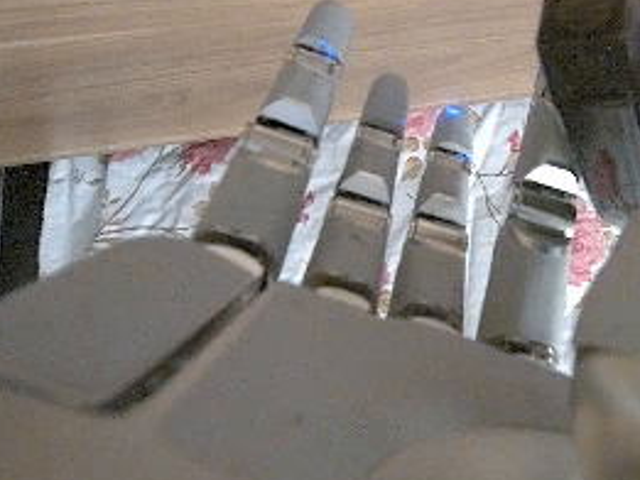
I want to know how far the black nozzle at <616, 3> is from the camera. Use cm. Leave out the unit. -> 7.3
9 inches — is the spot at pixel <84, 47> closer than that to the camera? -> no
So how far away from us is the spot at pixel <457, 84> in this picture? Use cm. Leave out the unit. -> 47.5
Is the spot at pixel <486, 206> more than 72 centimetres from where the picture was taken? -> no
